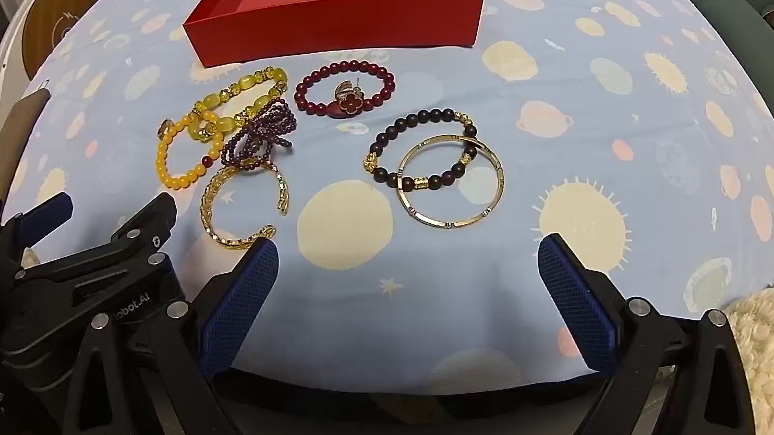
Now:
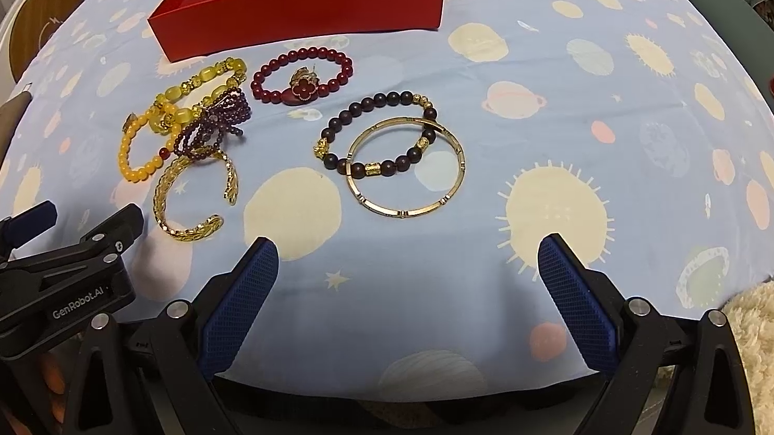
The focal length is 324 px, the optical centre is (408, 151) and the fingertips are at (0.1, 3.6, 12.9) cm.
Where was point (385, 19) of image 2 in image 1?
[423, 35]
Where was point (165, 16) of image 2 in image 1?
[200, 23]
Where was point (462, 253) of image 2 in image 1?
[501, 262]
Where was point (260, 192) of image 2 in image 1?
[312, 203]
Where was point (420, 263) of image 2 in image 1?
[465, 270]
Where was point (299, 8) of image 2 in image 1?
[340, 21]
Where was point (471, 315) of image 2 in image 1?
[510, 318]
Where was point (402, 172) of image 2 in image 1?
[447, 186]
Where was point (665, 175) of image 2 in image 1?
[678, 192]
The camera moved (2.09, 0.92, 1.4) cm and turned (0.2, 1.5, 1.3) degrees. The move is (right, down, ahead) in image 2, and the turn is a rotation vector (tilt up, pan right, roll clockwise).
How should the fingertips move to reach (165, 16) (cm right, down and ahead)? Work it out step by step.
In image 1: (200, 23)
Lens distortion: too large to triangulate
Depth by eye ≈ 18.4 cm
Right of the camera ≈ -19.1 cm
Down from the camera ≈ -10.6 cm
From the fingertips = (right, down, depth) − fingertips = (-19.1, -10.6, 18.4) − (0.1, 3.6, 12.9) = (-19.2, -14.2, 5.5) cm
Between the fingers? no
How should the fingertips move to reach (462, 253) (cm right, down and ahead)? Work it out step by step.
In image 1: (501, 262)
Lens distortion: too large to triangulate
Depth by eye ≈ 14.4 cm
Right of the camera ≈ 2.5 cm
Down from the camera ≈ 4.7 cm
From the fingertips = (right, down, depth) − fingertips = (2.5, 4.7, 14.4) − (0.1, 3.6, 12.9) = (2.4, 1.1, 1.5) cm
Between the fingers? maybe
